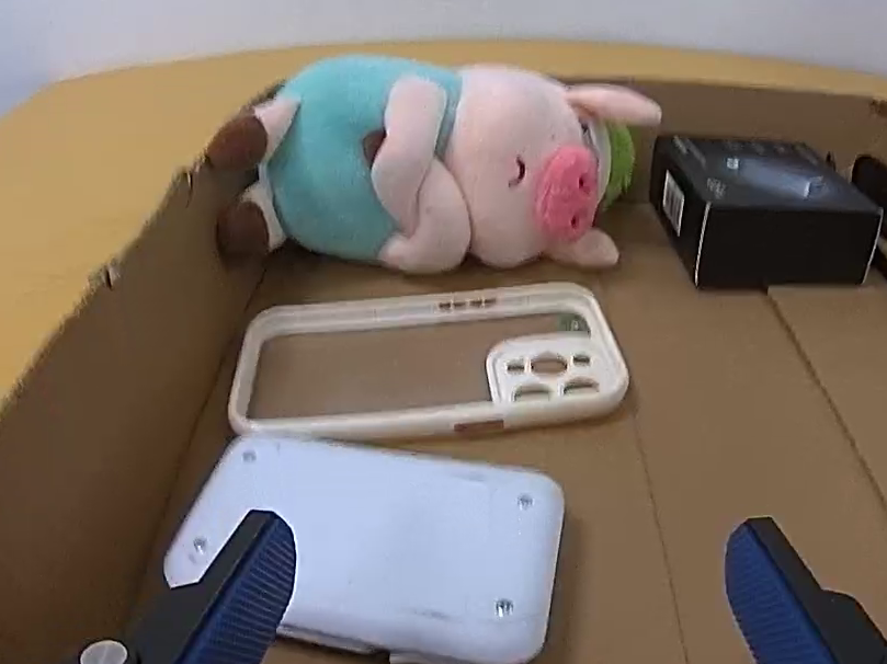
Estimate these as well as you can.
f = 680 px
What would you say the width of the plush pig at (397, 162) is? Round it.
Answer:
Around 10 cm.
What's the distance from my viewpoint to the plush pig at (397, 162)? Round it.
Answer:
Around 28 cm.
